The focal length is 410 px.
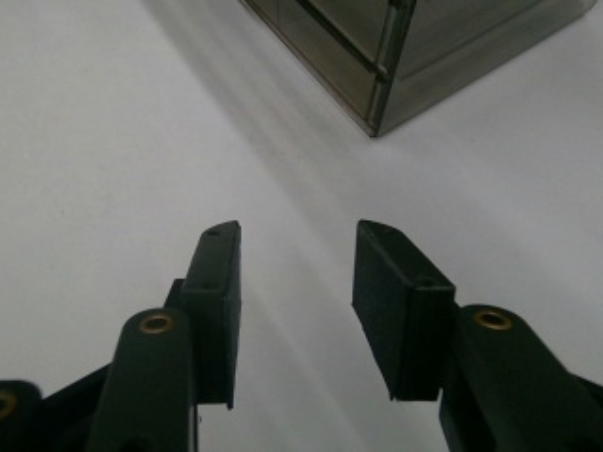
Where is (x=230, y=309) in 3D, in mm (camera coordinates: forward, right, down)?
(75, -13, 16)

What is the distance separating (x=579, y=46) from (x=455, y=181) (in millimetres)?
103

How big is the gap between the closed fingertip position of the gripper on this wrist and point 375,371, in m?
0.066

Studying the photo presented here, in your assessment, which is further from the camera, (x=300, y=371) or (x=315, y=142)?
(x=315, y=142)

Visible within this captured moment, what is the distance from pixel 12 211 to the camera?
173mm

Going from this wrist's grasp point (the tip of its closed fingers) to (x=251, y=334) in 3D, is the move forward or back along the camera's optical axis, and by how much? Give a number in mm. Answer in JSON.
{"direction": "forward", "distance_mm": 42}

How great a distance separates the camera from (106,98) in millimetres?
199

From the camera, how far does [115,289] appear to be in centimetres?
16.1

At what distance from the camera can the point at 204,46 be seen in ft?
0.699

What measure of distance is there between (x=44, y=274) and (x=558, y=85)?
0.247 m

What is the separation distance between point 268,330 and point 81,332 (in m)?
0.074

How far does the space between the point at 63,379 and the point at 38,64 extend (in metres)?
0.166

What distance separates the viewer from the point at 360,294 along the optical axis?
98mm

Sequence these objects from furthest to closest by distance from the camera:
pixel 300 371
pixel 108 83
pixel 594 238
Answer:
pixel 108 83 > pixel 594 238 > pixel 300 371

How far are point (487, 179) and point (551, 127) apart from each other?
4.2 cm

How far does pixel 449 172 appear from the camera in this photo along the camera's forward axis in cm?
18.4

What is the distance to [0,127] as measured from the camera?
0.191 m

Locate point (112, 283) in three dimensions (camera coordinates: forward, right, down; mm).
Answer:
(161, -78, 24)

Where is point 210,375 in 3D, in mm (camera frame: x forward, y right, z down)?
(73, -17, 27)

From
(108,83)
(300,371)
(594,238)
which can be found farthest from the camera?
(108,83)

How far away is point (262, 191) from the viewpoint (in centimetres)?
17.9

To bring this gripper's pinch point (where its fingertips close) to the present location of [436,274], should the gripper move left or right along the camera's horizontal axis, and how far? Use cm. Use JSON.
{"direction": "right", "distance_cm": 2.6}

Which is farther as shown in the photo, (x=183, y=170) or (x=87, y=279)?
(x=183, y=170)

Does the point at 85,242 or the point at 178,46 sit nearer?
the point at 85,242

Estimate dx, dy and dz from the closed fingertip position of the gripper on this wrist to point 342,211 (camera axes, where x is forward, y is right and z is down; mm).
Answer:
(63, 19, -12)

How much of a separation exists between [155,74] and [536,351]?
204mm

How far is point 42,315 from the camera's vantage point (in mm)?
156
